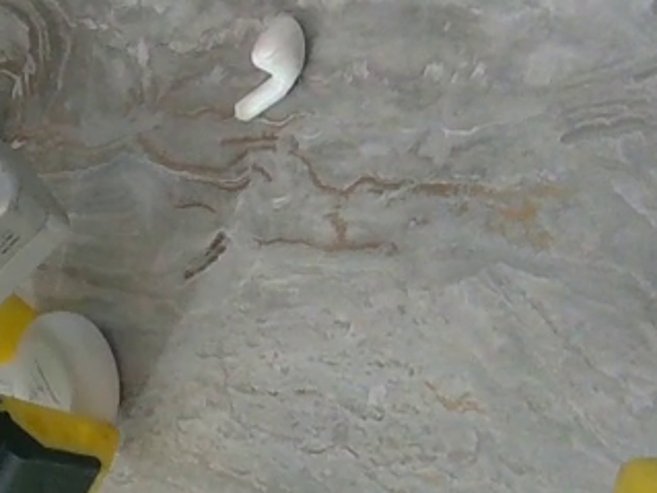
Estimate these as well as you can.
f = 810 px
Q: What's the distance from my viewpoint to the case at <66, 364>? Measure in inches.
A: Around 10.7 in
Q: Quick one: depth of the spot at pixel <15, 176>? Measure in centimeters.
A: Around 19.5 cm
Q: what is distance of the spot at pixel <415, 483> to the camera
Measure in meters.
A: Around 0.209 m
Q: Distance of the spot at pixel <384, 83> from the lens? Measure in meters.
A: Around 0.203 m
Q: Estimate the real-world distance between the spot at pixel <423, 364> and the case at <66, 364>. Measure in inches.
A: Around 5.2 in
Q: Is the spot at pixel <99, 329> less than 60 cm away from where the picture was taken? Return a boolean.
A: True
